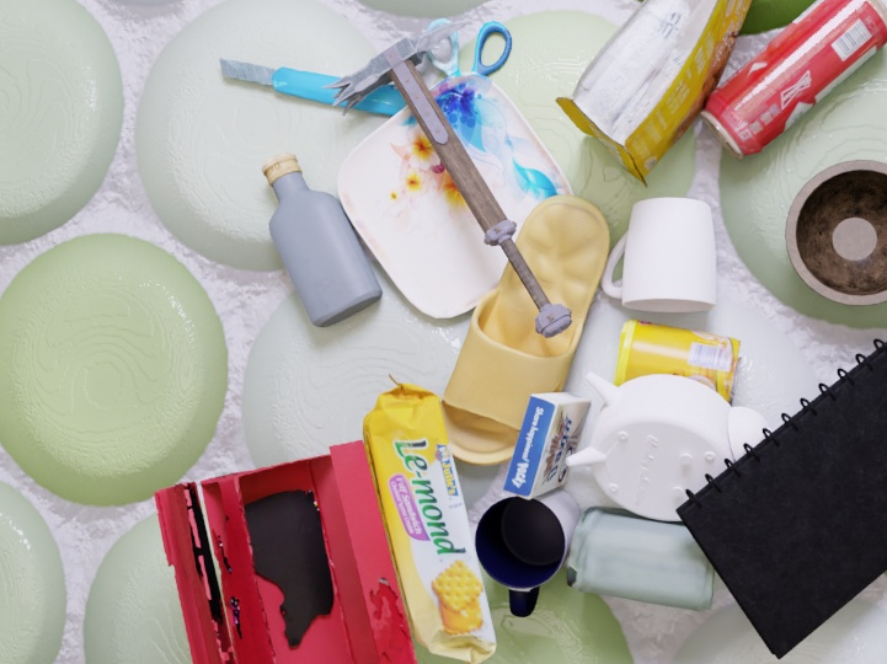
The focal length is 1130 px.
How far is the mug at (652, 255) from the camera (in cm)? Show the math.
Edge pixels: (659, 197), (659, 312)
Physical size ≈ 10.1 cm
Apparent size = 312 - 197 = 115 px
Distance = focal length · physical size / apparent size = 1130 · 10.1 / 115 = 99.2 cm
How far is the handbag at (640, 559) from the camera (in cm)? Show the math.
Edge pixels: (569, 550), (716, 575)
Physical size ≈ 12.8 cm
Apparent size = √((716 - 569)² + (575 - 550)²) = 149 px
Distance = focal length · physical size / apparent size = 1130 · 12.8 / 149 = 97.1 cm
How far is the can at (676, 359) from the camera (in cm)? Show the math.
Edge pixels: (618, 350), (736, 369)
Physical size ≈ 10.4 cm
Apparent size = √((736 - 618)² + (369 - 350)²) = 120 px
Distance = focal length · physical size / apparent size = 1130 · 10.4 / 120 = 97.9 cm
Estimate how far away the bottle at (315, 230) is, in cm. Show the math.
Edge pixels: (273, 159), (351, 315)
Physical size ≈ 16.4 cm
Apparent size = √((351 - 273)² + (315 - 159)²) = 174 px
Distance = focal length · physical size / apparent size = 1130 · 16.4 / 174 = 106.5 cm
